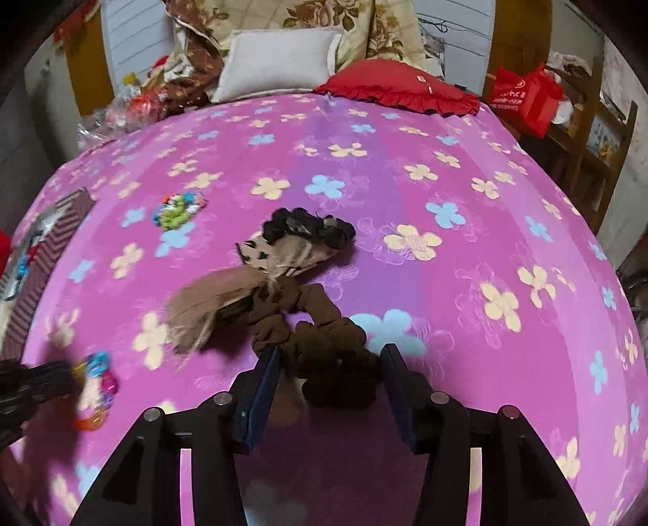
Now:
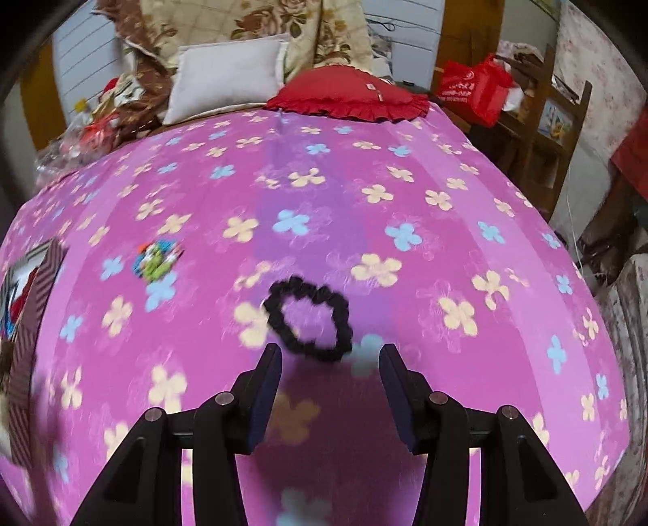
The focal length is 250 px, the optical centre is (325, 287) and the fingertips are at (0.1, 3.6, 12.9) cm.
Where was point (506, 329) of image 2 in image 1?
[550, 333]
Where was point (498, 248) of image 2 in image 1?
[546, 246]
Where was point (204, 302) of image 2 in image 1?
[215, 252]
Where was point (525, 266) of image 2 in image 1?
[572, 269]
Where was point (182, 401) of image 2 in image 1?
[164, 351]
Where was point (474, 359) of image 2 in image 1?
[515, 358]
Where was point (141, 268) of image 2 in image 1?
[161, 216]
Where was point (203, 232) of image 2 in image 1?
[231, 189]
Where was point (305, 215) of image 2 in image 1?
[340, 182]
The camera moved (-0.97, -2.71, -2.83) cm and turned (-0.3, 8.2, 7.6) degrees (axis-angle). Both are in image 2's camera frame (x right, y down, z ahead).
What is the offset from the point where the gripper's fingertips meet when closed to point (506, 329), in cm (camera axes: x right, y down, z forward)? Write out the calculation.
Same point in image 1: (550, 333)
Lens distortion: too large to triangulate
Estimated depth ≈ 18.3 cm
Right of the camera ≈ 16.7 cm
Down from the camera ≈ 3.9 cm
From the fingertips = (right, down, depth) - fingertips = (16.7, 3.9, 18.3) - (0.1, 3.6, 12.9) = (16.6, 0.3, 5.4) cm
Would the fingertips close on that exact spot? no
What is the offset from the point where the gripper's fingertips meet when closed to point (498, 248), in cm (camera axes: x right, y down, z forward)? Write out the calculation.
Same point in image 1: (546, 246)
Lens distortion: too large to triangulate
Estimated depth ≈ 24.1 cm
Right of the camera ≈ 20.5 cm
Down from the camera ≈ -4.5 cm
From the fingertips = (right, down, depth) - fingertips = (20.5, -4.5, 24.1) - (0.1, 3.6, 12.9) = (20.4, -8.1, 11.2) cm
Would the fingertips close on that exact spot? no
